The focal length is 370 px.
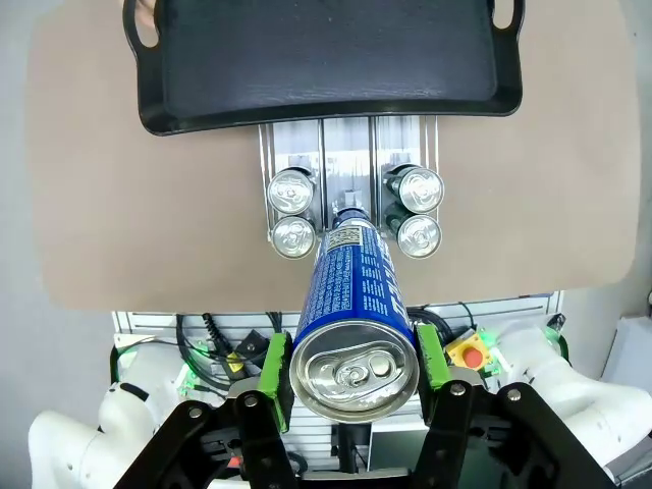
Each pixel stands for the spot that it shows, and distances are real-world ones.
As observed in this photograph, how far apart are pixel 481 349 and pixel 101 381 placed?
6.125 ft

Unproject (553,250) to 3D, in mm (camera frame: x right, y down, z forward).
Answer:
(401, 3, 562)

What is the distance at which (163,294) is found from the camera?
585 mm

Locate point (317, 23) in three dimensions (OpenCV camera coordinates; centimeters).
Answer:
(-0.8, -22.7, 32.5)

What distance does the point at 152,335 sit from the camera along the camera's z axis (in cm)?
75.3

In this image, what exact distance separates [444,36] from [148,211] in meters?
0.495

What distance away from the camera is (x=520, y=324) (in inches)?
29.20

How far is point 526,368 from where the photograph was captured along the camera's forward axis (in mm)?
626

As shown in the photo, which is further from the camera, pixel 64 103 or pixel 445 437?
pixel 64 103

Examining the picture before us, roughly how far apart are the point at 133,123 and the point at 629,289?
225.4cm

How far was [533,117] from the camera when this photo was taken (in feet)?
1.669

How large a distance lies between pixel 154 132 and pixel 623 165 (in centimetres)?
76.4

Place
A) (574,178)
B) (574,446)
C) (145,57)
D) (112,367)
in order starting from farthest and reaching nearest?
(112,367)
(574,178)
(145,57)
(574,446)

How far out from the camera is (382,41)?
33.0 centimetres

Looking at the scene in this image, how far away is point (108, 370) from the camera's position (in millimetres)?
1618

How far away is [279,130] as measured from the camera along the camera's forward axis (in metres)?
0.514

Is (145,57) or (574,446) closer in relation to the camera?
(574,446)

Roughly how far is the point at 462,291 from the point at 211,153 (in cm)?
45.6

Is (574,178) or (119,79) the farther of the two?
(574,178)

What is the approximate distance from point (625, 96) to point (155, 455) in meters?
0.819

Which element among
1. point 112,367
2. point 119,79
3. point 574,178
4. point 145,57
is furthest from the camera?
point 112,367

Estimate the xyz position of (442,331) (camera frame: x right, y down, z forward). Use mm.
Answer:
(251, 178, 750)

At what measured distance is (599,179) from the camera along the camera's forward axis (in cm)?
53.0
